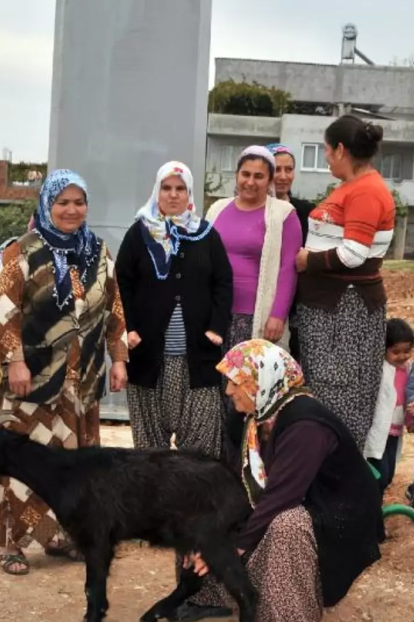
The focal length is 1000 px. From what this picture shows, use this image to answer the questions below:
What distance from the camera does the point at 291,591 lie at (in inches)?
155

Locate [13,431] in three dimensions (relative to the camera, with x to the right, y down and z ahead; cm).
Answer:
(-83, 52, 424)

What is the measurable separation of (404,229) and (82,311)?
35.2 metres

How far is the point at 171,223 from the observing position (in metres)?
4.97

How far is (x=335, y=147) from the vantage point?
15.9 feet

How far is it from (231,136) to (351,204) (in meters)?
36.2

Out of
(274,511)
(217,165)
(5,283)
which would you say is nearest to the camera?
(274,511)

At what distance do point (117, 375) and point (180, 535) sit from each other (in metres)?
1.09

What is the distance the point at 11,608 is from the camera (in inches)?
178

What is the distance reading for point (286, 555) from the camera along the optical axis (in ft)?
12.9

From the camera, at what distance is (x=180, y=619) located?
4.42 metres

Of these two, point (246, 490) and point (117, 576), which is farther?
point (117, 576)

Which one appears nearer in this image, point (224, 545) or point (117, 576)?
point (224, 545)

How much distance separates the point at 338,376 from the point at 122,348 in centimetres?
108

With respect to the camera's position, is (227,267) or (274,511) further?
(227,267)

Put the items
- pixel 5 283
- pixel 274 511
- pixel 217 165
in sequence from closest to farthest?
pixel 274 511
pixel 5 283
pixel 217 165

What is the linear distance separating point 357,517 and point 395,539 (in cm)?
195

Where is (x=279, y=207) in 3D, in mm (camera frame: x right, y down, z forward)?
(372, -528, 5143)

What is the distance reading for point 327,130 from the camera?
4.98 metres

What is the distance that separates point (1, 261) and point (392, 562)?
8.78 ft

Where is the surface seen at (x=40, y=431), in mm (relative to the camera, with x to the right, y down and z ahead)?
(-820, 597, 4893)

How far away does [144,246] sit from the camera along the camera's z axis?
5013 millimetres

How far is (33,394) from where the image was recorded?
4.82 m
